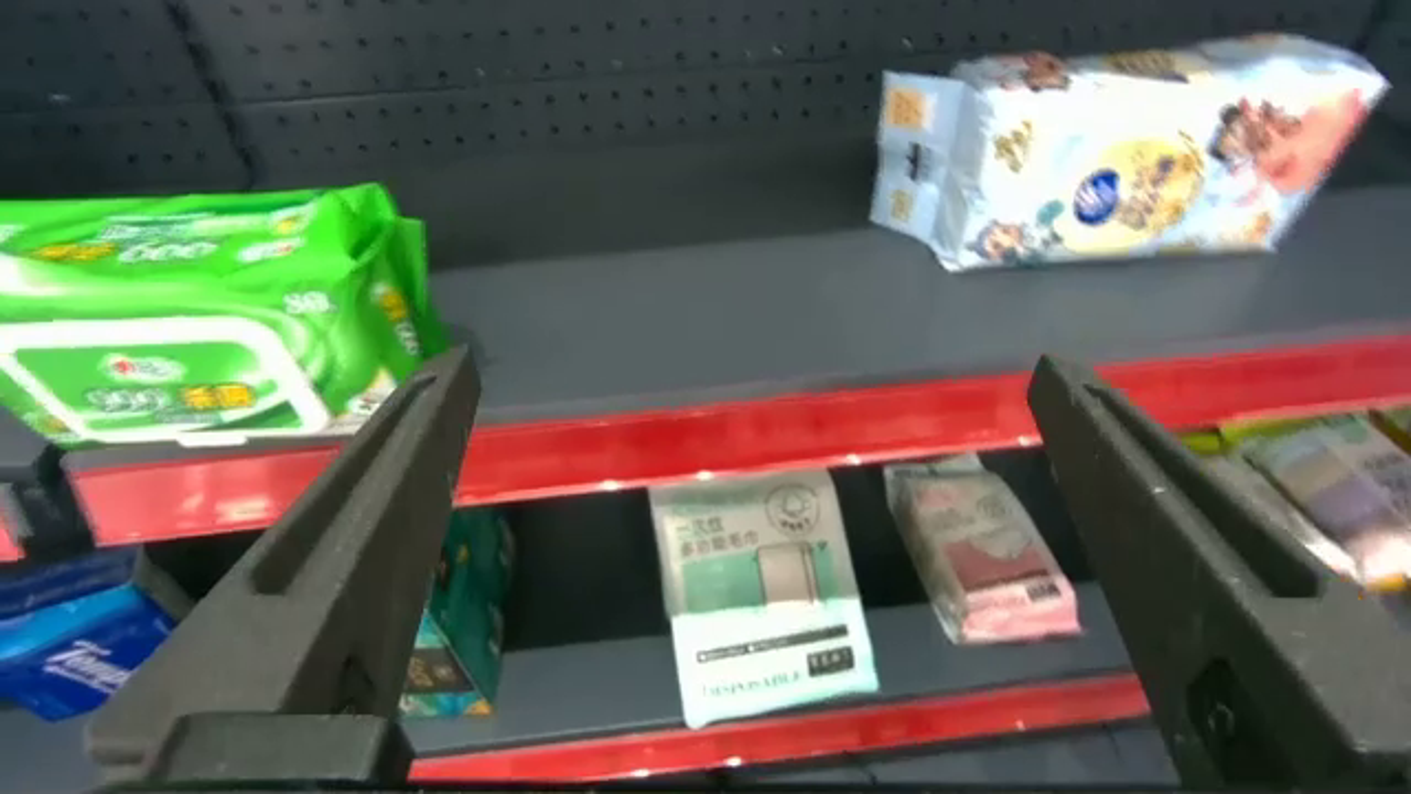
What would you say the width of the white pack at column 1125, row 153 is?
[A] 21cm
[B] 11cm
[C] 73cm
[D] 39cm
[B] 11cm
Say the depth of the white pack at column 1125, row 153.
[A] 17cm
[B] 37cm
[B] 37cm
